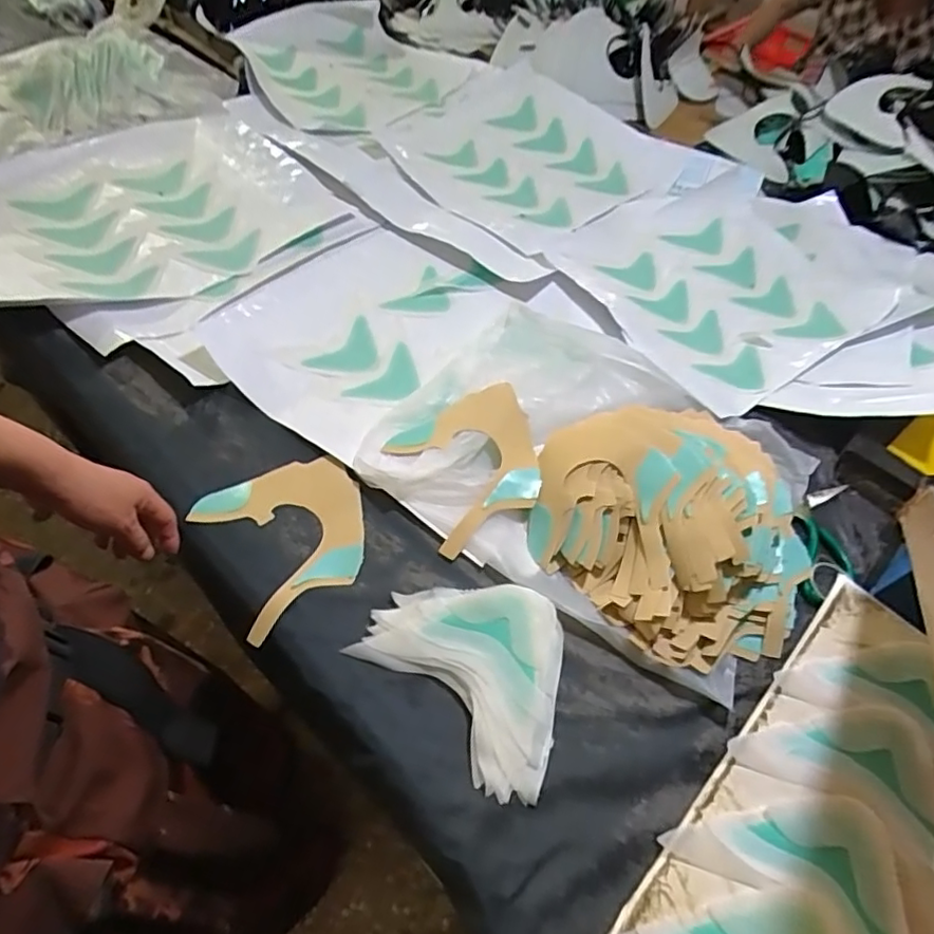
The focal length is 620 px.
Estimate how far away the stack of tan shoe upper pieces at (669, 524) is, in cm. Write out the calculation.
Opposite edges: (527, 546), (804, 548)
Real span ≈ 30.3 cm
Span in the image = sqrt((804 - 527)^2 + (548 - 546)^2) = 277 px
Distance from the camera = focal length * real span / span in the image = 620 * 30.3 / 277 = 67.8 cm
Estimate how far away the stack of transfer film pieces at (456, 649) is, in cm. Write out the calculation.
Opposite edges: (342, 650), (563, 649)
Real span ≈ 20.3 cm
Span in the image = sqrt((563 - 342)^2 + (650 - 649)^2) = 221 px
Distance from the camera = focal length * real span / span in the image = 620 * 20.3 / 221 = 57.0 cm
